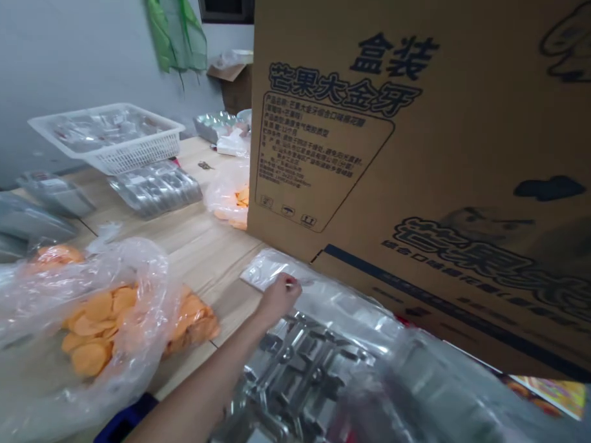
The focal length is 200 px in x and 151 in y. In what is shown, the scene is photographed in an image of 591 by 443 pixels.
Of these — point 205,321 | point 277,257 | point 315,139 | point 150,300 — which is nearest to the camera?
point 315,139

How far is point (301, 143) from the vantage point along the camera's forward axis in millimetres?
295

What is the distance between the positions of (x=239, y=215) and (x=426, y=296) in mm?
515

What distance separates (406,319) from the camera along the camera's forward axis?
51.4 cm

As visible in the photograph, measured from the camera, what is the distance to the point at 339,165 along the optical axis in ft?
0.963

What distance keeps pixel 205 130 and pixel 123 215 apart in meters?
0.677

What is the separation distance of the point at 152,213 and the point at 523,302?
2.720 ft

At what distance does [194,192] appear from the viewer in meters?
0.653

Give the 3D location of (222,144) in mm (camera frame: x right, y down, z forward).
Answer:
(-336, -469, 888)

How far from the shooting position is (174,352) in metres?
0.380

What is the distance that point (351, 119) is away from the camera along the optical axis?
240 millimetres

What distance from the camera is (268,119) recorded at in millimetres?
290

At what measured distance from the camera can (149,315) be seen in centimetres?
31.4

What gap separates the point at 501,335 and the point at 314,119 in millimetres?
565

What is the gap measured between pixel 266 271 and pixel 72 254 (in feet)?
1.635

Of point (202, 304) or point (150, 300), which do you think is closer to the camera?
point (150, 300)

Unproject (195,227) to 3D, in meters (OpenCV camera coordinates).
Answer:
(-0.326, 0.026, 0.620)

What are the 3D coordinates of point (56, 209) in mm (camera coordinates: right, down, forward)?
(-697, -48, 506)

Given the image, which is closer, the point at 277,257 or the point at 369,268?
the point at 369,268

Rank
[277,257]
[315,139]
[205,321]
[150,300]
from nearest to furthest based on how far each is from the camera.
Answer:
[315,139], [150,300], [205,321], [277,257]

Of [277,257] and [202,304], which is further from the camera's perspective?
[277,257]

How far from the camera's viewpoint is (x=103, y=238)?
52.8cm

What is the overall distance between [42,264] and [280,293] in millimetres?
573
